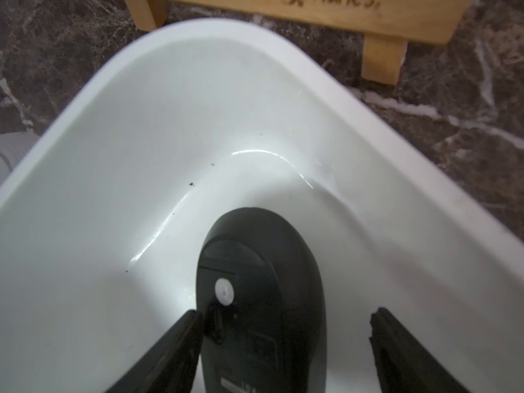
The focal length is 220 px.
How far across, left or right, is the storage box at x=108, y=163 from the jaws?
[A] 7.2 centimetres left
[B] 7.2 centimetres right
[A]

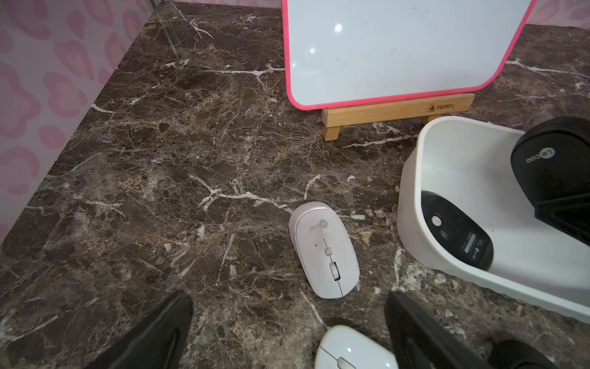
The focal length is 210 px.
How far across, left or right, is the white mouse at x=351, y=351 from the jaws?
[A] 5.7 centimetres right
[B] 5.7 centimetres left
[A]

